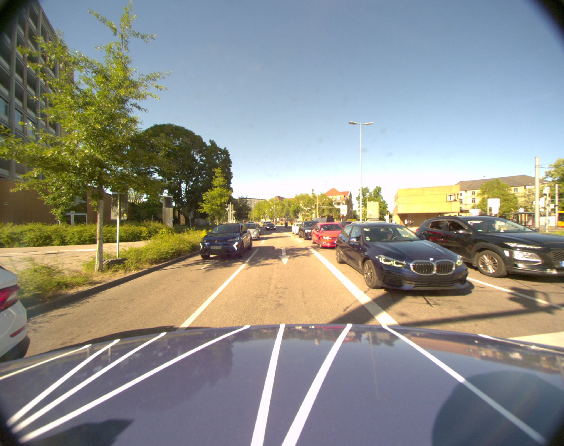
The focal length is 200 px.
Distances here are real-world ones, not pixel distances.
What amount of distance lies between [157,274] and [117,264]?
1269 millimetres

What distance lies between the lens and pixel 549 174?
201ft

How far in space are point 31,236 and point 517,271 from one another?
22448mm

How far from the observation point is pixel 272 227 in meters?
39.4

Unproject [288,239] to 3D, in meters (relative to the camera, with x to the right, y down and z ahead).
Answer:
(0.51, 1.37, 18.68)

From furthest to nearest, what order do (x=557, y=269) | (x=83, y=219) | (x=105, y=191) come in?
(x=83, y=219)
(x=105, y=191)
(x=557, y=269)

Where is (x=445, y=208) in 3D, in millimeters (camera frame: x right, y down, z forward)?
(28479, -2837, 34797)

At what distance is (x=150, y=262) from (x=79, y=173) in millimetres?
3576

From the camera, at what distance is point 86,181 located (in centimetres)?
561

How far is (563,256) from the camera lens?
411 cm

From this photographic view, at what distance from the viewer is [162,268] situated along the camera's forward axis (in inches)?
292

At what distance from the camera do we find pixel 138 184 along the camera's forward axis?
6207 mm

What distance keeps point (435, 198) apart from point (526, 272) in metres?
38.6

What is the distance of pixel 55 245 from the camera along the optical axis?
12717 millimetres

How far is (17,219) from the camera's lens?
16946mm

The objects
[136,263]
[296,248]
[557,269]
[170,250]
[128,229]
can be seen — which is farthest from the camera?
[128,229]

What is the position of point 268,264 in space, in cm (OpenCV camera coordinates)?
(-57, 157, 794)

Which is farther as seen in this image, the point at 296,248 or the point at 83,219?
the point at 83,219

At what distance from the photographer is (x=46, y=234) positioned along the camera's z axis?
1286 centimetres

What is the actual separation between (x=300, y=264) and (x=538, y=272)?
19.6 ft

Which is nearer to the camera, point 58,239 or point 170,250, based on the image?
point 170,250

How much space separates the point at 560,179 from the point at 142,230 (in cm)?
9902

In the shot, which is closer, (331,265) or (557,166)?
(331,265)
